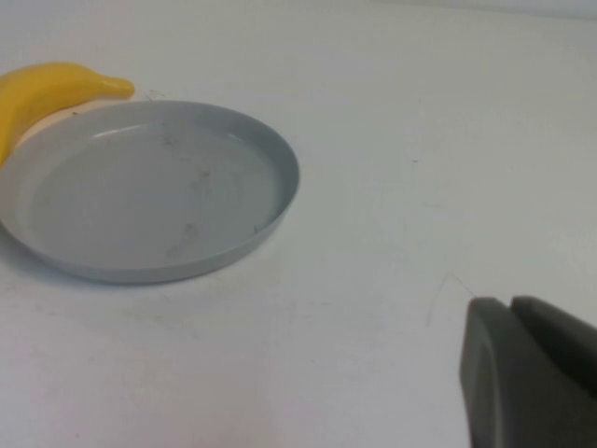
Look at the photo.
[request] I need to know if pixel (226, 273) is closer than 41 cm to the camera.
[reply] yes
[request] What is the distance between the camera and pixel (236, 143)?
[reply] 41.0 cm
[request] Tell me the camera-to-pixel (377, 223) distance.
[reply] 35.6 cm
